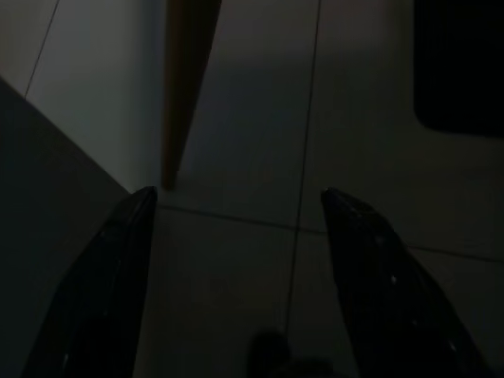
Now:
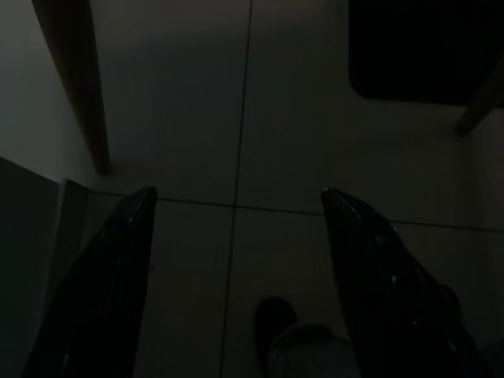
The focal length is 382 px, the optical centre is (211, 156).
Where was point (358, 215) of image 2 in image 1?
on the gripper
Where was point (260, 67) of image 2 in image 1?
[324, 94]
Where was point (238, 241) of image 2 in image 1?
[298, 265]
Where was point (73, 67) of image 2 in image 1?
[184, 85]
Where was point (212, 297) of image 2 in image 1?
[270, 320]
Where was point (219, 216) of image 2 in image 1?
[280, 238]
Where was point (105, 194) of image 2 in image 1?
[168, 208]
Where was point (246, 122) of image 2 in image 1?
[309, 147]
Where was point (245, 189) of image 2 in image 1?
[306, 213]
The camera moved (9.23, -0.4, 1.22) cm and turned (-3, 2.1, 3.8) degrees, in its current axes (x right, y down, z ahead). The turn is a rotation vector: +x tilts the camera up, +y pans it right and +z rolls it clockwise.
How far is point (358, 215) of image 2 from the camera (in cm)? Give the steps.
In image 1: it moves with the camera, so can't triangulate
Depth ≈ 9.1 cm
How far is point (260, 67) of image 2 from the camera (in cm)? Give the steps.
In image 1: (324, 94)
Lens distortion: small
Without the rotation = (324, 94) rotated by (3, -2.1, -3.8) degrees = (305, 67)
Disparity in x = 305 − 260 = 45 px
Pixels from centre = 305 − 211 = 94 px
Depth = (focal length × move right − pixels from centre × move ahead) ÷ disparity = (382 × 9.23 − 94 × 1.22) ÷ 45 = (3525.86 − 114.68) ÷ 45 = 3411.18 ÷ 45 = 75.8 cm
